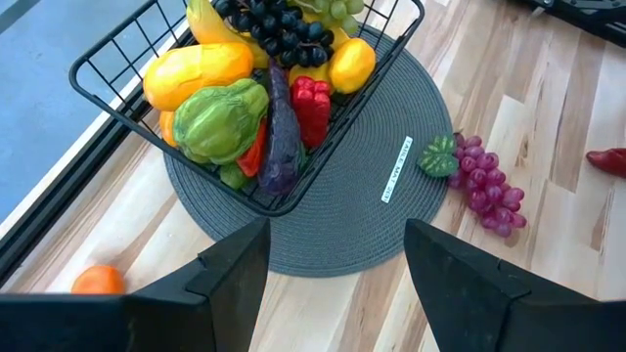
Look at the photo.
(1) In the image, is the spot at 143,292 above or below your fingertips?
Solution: In the image, the spot at 143,292 is below the fingertips.
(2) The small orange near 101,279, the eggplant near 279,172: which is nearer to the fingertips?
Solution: The eggplant is closer.
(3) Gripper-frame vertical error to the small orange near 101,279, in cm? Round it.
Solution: It's 14 cm down.
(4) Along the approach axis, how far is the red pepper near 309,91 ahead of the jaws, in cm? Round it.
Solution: Roughly 25 cm ahead of the tips.
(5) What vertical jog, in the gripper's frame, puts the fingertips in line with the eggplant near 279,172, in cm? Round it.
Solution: Shift 4 cm down.
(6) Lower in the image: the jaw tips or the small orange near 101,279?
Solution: In the image, the small orange near 101,279 appears lower than the jaw tips.
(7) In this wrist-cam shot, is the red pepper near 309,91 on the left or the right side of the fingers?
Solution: My answer: left.
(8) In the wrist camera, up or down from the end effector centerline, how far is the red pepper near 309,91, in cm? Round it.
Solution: The red pepper near 309,91 is 3 cm up.
